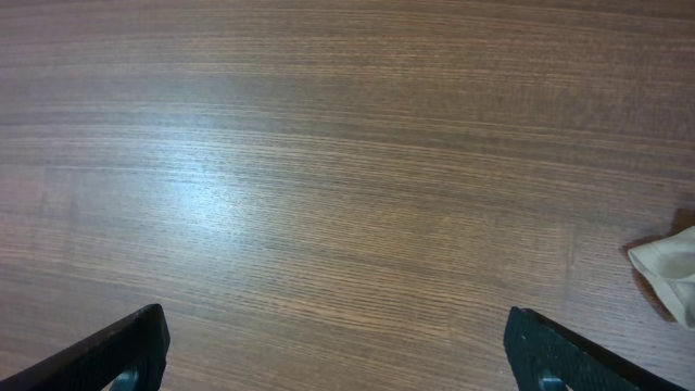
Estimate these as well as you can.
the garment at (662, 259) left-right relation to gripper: Right
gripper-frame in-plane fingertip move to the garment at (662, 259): 21.3 cm right, then 6.6 cm down
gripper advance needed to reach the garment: 12.5 cm
